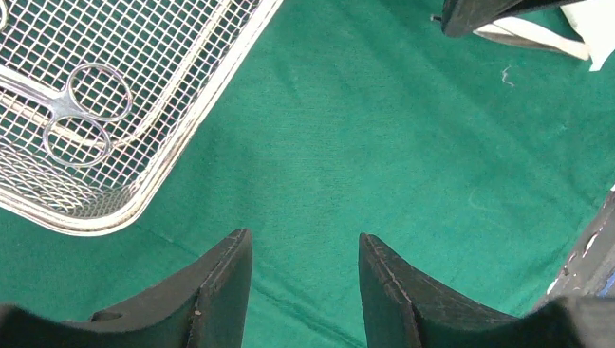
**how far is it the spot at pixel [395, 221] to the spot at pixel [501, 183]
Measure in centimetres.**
8.7 cm

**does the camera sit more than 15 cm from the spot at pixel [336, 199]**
yes

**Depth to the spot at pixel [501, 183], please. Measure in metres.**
0.295 m

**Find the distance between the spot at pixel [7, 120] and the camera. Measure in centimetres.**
20.1 cm

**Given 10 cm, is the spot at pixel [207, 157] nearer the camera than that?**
no

